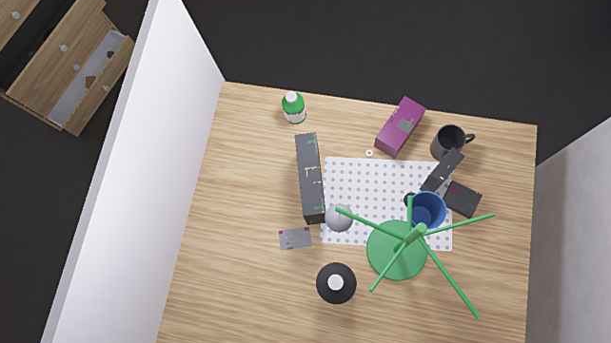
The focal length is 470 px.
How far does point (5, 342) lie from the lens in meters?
2.13

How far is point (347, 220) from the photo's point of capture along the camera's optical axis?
1070 millimetres

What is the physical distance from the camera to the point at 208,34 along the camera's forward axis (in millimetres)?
2445

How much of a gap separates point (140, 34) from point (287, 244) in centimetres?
65.3

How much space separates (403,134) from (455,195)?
212mm

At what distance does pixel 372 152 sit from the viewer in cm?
133.2

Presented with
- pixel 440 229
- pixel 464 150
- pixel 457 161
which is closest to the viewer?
pixel 440 229

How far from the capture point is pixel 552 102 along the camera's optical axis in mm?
2212

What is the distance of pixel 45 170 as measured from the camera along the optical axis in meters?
2.32

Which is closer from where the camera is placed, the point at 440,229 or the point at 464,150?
the point at 440,229

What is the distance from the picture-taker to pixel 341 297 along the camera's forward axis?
99.4 centimetres

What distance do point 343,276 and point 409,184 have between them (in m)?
0.42

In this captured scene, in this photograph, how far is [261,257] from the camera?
1.28 m

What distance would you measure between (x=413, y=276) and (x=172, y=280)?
2.097 feet

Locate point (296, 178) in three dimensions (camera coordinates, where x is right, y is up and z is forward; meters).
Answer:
(-0.025, -0.019, 1.330)

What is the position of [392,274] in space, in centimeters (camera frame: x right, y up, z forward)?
(22.5, -26.5, 123.2)
